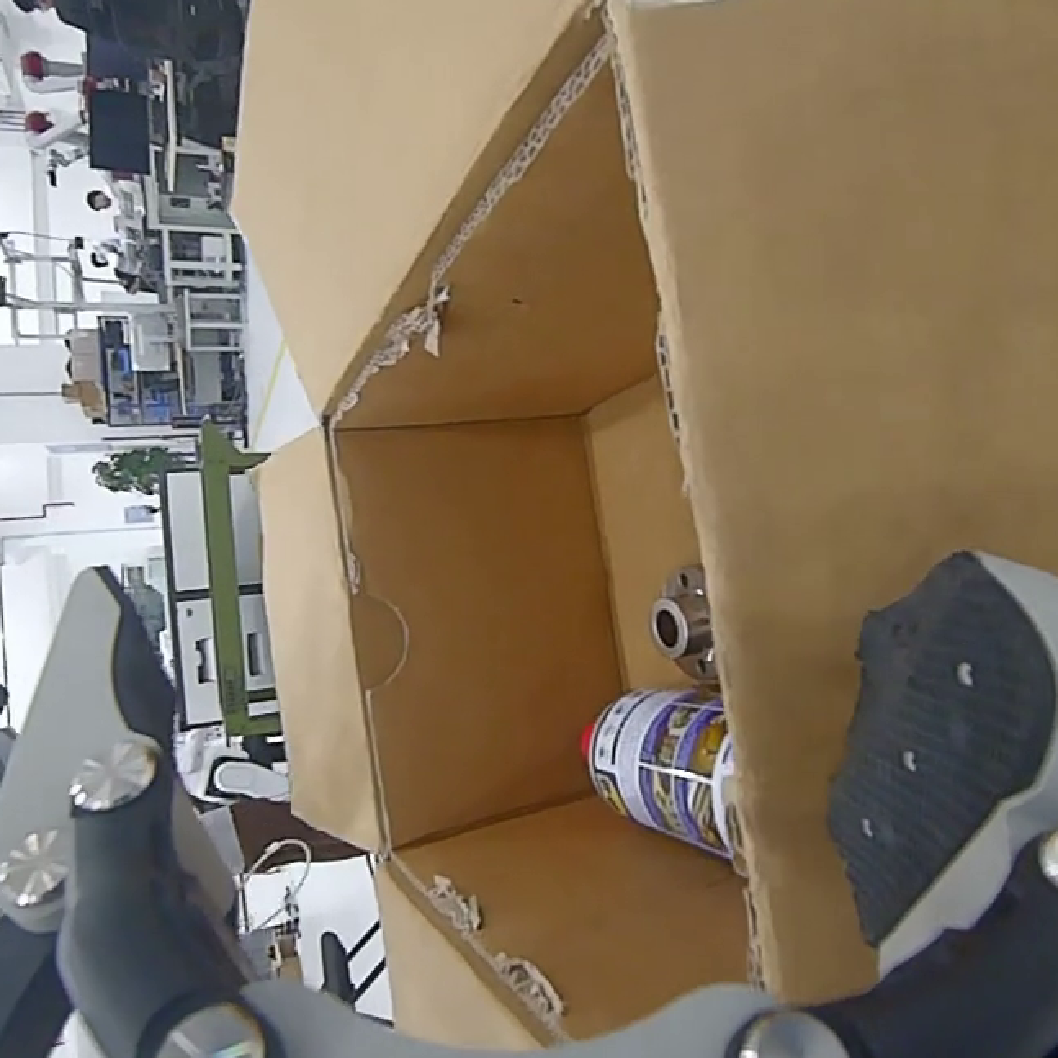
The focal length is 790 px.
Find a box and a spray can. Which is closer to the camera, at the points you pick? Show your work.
Box: at (1004, 254), depth ≈ 12.2 cm
Spray can: at (656, 751), depth ≈ 31.6 cm
Comparison: 12.2 < 31.6
Closer to the camera: box
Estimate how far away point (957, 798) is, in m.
0.078
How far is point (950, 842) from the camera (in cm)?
7.7
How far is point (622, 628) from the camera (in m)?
0.453
